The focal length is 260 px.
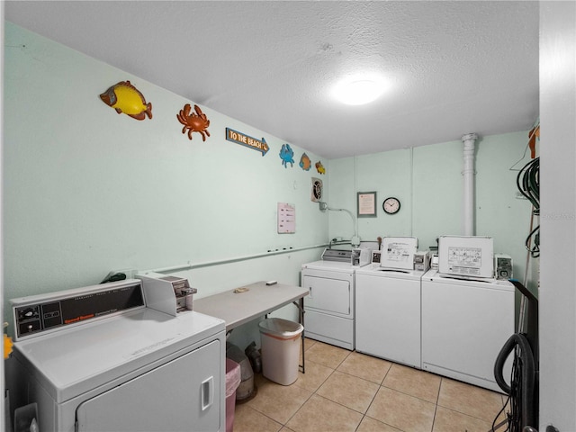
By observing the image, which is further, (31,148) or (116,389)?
(31,148)

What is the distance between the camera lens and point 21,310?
3.93 feet

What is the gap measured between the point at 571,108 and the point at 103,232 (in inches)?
82.0

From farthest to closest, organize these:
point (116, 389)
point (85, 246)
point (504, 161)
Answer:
point (504, 161)
point (85, 246)
point (116, 389)

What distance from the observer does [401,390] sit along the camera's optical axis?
7.55 ft

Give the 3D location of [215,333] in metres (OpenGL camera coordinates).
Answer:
(-0.39, -0.63, -1.39)

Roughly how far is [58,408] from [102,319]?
626 mm

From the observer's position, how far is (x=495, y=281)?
7.96 feet

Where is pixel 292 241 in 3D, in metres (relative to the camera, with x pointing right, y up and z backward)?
(0.06, -0.33, -3.31)

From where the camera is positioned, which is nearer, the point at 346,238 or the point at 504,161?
the point at 504,161

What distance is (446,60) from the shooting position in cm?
161

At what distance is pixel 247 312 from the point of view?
180 cm

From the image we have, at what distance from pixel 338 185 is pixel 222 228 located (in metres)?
2.21

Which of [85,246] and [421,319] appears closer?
[85,246]

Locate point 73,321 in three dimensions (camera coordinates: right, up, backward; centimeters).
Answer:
(-110, -54, -134)

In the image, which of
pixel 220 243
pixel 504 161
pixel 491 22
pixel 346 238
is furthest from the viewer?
pixel 346 238

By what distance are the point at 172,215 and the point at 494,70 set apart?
8.07 feet

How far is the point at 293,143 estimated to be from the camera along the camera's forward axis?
334 centimetres

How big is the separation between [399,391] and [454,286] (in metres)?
1.07

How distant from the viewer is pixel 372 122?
263 cm

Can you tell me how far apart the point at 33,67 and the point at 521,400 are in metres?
2.95

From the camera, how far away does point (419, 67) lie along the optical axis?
1682 millimetres

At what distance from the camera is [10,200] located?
4.28ft
